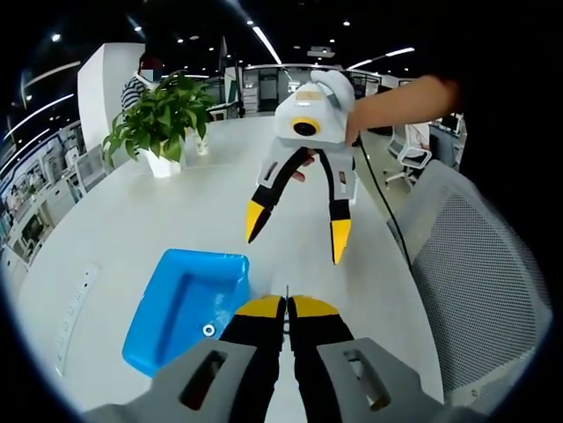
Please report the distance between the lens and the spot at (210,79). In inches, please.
156 inches
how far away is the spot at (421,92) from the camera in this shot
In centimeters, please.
19 centimeters
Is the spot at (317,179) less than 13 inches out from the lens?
nope
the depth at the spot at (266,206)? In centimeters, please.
22 centimeters
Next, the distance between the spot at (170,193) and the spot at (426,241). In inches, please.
24 inches
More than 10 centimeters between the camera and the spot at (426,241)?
yep
